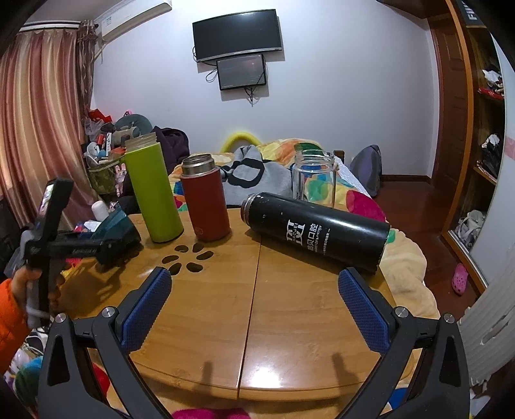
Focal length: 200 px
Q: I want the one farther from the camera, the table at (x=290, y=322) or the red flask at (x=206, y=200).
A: The red flask.
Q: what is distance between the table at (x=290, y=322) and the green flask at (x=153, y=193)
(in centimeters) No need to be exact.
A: ~26 cm.
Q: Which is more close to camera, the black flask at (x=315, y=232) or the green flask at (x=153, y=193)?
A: The black flask.
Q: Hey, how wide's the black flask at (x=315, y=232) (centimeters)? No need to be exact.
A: ~6 cm.
